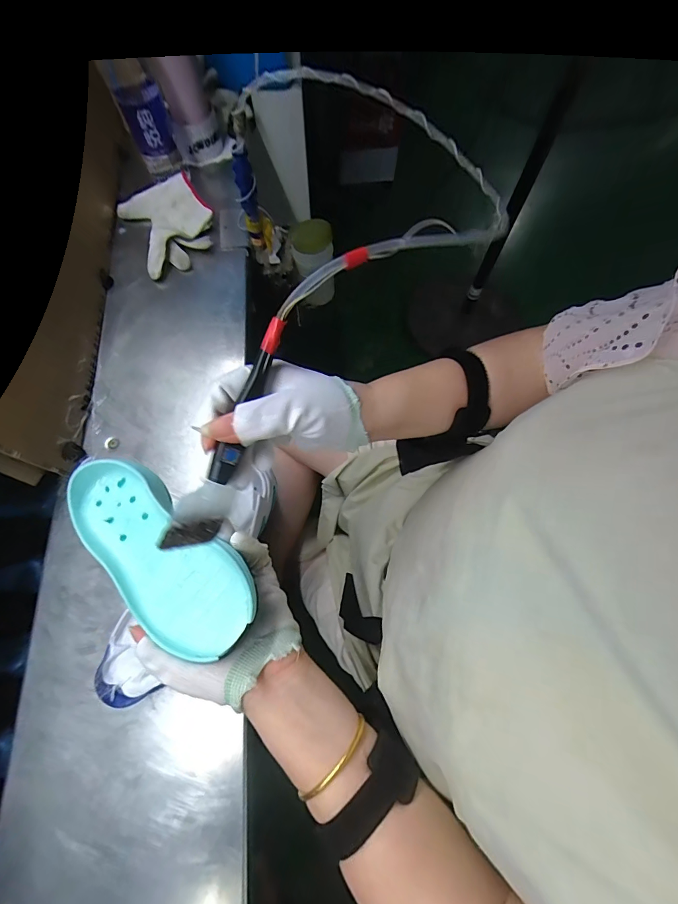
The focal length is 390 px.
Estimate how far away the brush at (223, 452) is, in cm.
25.6
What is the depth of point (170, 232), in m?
0.593
